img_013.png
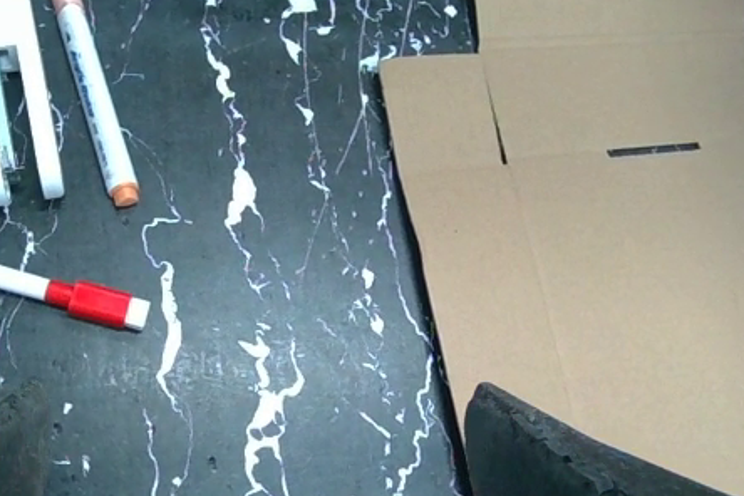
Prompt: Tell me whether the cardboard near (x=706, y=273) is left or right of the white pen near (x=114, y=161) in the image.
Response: right

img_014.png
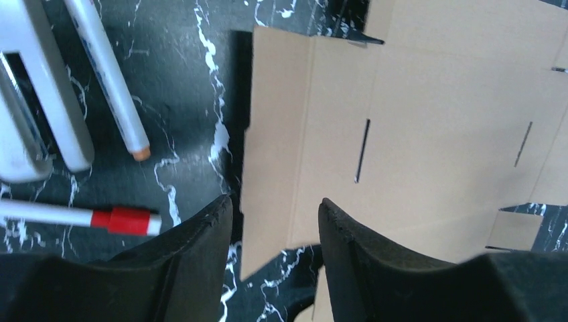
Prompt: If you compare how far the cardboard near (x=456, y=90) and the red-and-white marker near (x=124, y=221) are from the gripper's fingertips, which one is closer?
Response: red-and-white marker

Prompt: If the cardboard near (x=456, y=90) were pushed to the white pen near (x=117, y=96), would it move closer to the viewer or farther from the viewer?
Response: closer

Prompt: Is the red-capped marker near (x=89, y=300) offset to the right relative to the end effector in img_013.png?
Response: No.

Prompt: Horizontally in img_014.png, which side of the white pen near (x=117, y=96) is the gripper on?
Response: right

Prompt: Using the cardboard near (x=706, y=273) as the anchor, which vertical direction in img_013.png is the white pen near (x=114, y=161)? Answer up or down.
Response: up

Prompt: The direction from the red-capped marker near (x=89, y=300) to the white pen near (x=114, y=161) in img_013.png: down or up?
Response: up

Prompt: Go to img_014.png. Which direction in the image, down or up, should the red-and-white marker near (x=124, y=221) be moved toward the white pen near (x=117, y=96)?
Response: up

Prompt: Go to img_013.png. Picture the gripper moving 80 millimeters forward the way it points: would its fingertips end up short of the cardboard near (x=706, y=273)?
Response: Yes.

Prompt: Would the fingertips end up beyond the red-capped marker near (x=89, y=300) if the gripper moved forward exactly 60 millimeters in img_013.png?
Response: No.

